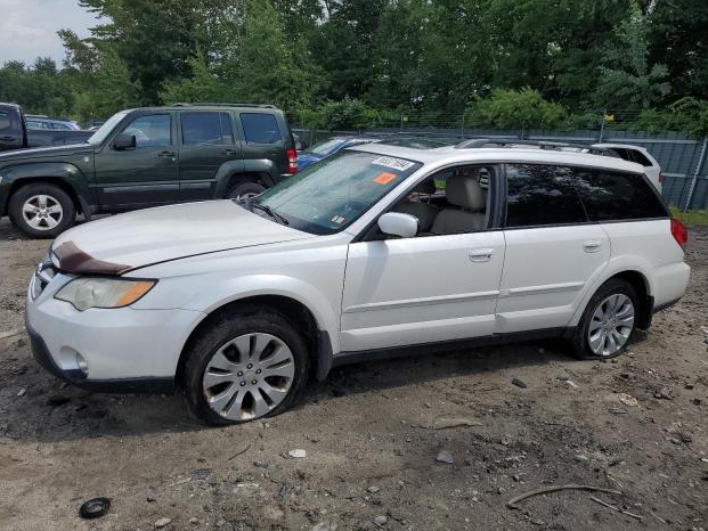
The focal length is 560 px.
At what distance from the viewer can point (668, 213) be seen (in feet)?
15.1

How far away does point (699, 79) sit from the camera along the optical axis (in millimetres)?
15285

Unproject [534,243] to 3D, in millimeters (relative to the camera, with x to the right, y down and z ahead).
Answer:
(1253, -154, 3910)

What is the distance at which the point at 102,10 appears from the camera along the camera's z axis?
43.2m

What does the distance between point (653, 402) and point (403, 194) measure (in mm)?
2279

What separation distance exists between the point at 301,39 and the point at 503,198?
25.6m

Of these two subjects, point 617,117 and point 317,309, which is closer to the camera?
point 317,309

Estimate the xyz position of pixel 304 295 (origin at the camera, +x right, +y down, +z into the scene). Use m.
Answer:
(-0.28, 0.17, 3.21)

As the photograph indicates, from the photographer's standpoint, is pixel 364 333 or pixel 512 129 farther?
pixel 512 129

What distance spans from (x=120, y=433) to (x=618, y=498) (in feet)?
8.71

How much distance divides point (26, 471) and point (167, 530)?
0.91 metres

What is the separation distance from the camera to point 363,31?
34434mm

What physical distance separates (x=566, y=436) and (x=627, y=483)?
47 centimetres

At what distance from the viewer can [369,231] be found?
3.41m

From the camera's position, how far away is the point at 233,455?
2.97 metres

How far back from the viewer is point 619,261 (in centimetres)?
428

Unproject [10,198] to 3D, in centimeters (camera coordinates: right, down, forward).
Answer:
(-475, -92, 778)

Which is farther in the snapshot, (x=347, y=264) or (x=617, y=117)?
(x=617, y=117)

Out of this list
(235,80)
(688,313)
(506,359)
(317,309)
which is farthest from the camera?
(235,80)

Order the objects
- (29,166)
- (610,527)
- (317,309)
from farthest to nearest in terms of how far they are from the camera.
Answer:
(29,166)
(317,309)
(610,527)

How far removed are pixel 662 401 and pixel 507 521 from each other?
196 centimetres

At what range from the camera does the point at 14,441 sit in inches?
119

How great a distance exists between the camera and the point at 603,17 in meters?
17.9
